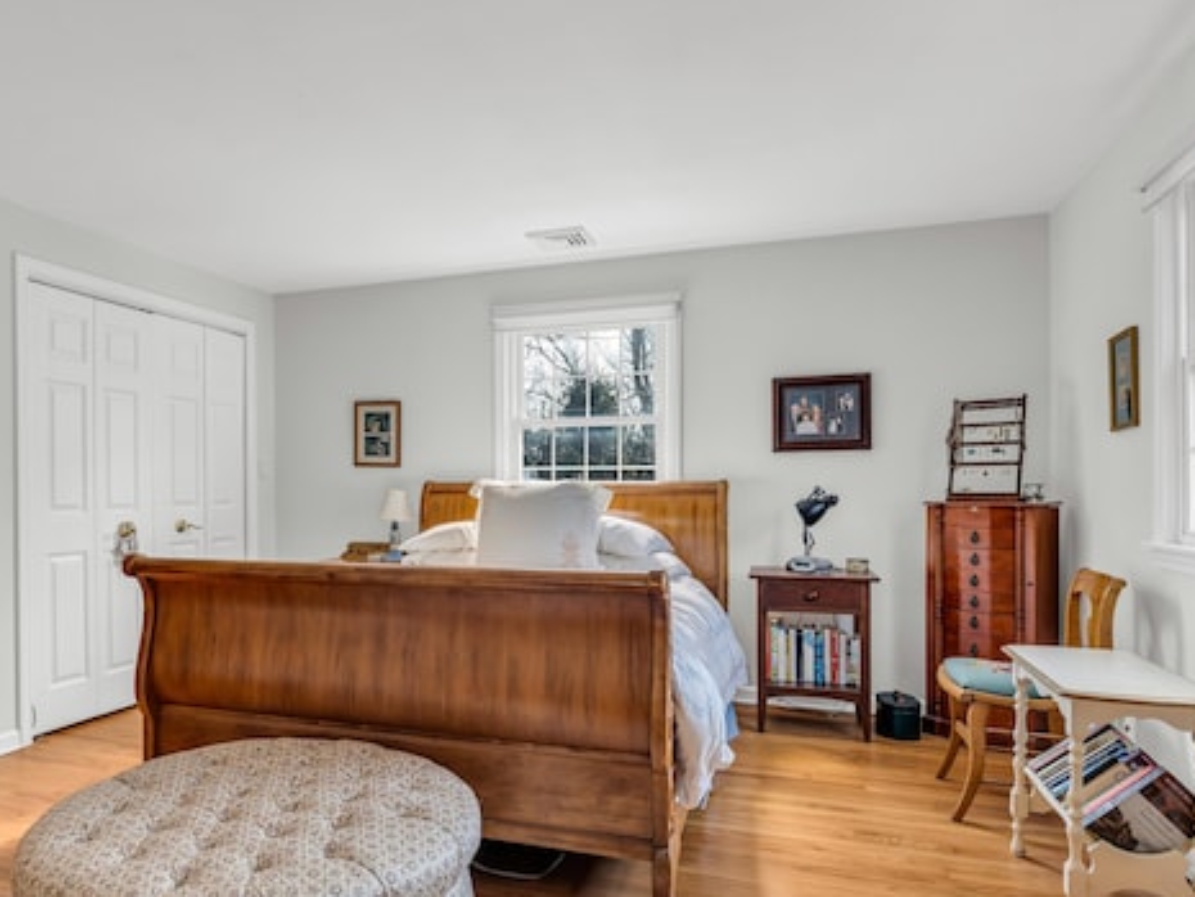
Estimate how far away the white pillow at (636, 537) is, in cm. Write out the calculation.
Opposite edges: (599, 533), (673, 546)
Real size ≈ 35.7 cm
Size in pixels = √((673 − 599)² + (546 − 533)²) = 75 px
Focal length ≈ 820 px
Distance = focal length × real size / size in pixels = 820 × 35.7 / 75 = 390.3 cm
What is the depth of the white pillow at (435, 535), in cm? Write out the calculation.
Opposite edges: (402, 543), (476, 536)
Real size ≈ 37.3 cm
Size in pixels = √((476 − 402)² + (543 − 536)²) = 74 px
Distance = focal length × real size / size in pixels = 820 × 37.3 / 74 = 413.3 cm
